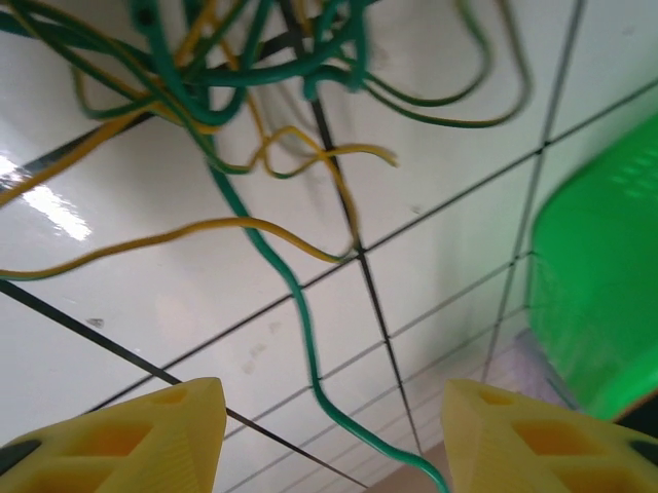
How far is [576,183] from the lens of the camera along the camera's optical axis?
0.22 metres

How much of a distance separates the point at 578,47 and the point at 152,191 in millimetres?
161

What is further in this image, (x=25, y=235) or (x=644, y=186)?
(x=644, y=186)

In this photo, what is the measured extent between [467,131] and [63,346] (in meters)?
0.16

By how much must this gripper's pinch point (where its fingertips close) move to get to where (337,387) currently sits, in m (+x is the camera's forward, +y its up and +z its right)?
(0.183, -0.061, 0.006)

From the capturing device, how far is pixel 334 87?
11.6 cm

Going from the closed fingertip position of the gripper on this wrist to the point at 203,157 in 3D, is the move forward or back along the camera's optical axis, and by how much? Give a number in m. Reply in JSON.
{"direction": "forward", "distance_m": 0.018}

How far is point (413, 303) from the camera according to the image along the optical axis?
9.47 inches

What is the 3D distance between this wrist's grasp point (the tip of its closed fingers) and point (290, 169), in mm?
70

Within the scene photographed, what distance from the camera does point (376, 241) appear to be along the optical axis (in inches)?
7.06

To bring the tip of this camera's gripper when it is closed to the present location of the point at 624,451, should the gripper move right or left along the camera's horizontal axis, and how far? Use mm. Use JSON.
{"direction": "right", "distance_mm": 44}

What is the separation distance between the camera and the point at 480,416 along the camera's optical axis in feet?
0.24

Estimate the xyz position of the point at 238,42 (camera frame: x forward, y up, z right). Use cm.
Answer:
(9.5, 4.9, -2.1)

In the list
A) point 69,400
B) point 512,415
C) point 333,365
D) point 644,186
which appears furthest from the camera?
point 333,365

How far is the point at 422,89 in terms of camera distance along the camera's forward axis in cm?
13.2

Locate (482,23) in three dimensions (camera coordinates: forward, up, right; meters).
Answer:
(0.124, 0.070, 0.048)

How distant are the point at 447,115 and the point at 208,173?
0.09 metres

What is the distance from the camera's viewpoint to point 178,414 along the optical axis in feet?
0.24

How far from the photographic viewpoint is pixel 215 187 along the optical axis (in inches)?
4.75

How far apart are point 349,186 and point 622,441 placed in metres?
0.11

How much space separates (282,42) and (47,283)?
0.309ft

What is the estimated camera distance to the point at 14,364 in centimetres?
13.1

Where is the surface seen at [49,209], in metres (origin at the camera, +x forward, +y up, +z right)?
(0.102, 0.010, -0.070)

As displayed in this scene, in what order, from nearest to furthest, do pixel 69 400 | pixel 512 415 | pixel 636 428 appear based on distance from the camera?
pixel 512 415
pixel 69 400
pixel 636 428

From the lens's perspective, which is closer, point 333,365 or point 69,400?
point 69,400
